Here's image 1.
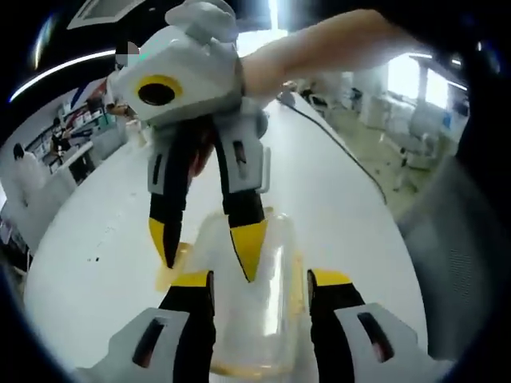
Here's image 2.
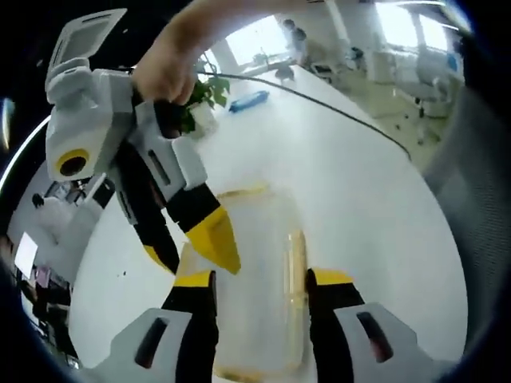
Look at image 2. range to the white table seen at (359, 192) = 8 inches.
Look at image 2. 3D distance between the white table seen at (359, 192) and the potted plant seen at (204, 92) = 24 inches.
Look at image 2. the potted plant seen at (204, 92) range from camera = 21 inches.
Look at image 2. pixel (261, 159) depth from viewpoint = 14 inches.
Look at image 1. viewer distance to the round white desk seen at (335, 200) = 12 inches.
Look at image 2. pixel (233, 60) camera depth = 119 inches.
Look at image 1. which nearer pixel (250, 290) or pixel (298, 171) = Pixel (250, 290).
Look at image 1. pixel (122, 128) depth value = 38 inches.
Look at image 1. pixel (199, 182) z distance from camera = 15 inches.
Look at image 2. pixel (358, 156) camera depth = 10 inches.
